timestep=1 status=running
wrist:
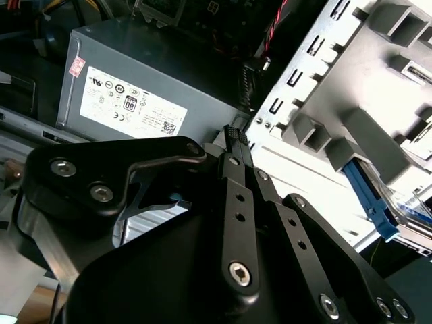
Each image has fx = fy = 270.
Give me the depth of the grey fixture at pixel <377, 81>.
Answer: 33.5 centimeters
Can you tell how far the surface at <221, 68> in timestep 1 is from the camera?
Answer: 27.1 centimeters
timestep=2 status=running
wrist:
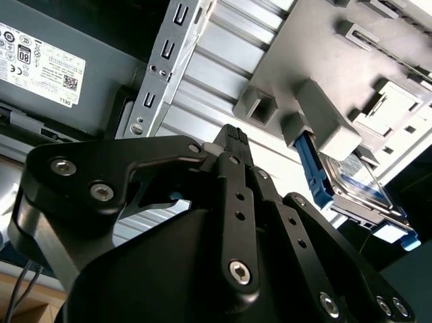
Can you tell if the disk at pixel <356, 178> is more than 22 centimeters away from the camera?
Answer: Yes
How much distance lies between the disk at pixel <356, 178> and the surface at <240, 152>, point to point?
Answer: 21.0 centimeters
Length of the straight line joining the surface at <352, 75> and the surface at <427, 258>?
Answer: 175.1 centimeters
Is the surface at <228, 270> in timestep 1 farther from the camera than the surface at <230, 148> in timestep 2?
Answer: No
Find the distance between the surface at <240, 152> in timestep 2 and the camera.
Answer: 14.2 centimeters
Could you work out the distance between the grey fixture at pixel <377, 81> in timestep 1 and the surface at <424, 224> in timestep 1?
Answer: 17.8 centimeters
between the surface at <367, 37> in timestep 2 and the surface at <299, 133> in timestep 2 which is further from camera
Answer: The surface at <299, 133> in timestep 2
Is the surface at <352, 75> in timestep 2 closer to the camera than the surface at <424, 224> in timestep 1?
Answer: No
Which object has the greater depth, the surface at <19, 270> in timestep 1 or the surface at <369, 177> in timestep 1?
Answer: The surface at <19, 270> in timestep 1
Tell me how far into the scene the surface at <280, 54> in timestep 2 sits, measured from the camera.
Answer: 32.5 centimeters
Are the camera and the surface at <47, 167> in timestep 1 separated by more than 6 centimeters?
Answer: Yes
